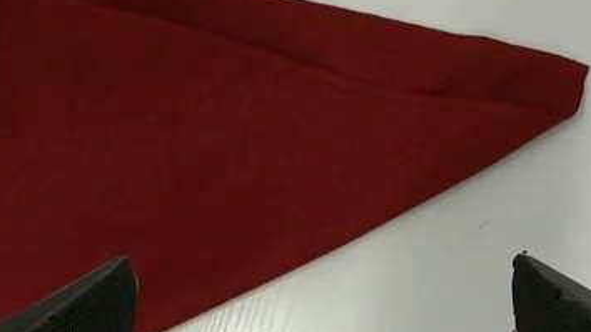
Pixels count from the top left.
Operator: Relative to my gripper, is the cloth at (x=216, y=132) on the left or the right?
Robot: left
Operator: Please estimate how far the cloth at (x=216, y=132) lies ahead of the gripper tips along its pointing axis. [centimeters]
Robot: 25.2 cm
